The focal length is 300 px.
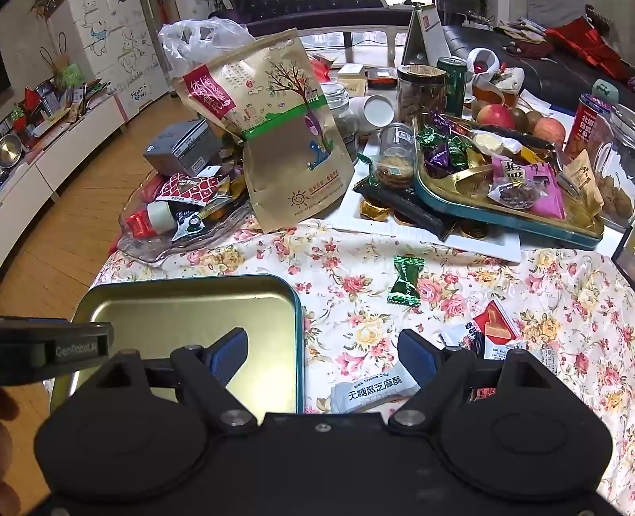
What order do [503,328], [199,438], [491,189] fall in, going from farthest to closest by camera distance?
1. [491,189]
2. [503,328]
3. [199,438]

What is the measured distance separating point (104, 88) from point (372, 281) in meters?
2.116

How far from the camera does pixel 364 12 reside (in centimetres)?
146.0

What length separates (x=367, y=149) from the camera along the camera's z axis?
431 mm

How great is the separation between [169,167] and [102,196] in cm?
104.6

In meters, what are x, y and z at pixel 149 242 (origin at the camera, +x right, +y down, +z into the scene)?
(-0.237, -0.025, 0.352)

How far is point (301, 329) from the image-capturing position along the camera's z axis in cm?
25.6

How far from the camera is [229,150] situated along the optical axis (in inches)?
17.41

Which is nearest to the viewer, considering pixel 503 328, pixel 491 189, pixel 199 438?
pixel 199 438

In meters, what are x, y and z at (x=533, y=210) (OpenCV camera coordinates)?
(0.244, -0.059, 0.281)

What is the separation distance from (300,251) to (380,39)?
2.583 m

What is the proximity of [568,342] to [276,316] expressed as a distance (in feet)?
1.031

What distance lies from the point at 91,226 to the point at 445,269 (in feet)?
4.159

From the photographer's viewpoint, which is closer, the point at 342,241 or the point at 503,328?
the point at 503,328

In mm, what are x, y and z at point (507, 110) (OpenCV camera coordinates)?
(328, -271, 409)

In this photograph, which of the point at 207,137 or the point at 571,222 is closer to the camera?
the point at 571,222

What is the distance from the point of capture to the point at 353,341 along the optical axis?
0.891 feet

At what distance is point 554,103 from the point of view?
22.47 inches

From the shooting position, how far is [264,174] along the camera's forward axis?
0.321 meters

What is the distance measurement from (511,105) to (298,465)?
723 millimetres

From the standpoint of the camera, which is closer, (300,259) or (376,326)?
(376,326)

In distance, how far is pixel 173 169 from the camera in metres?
0.392

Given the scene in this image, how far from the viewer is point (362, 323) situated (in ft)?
0.922
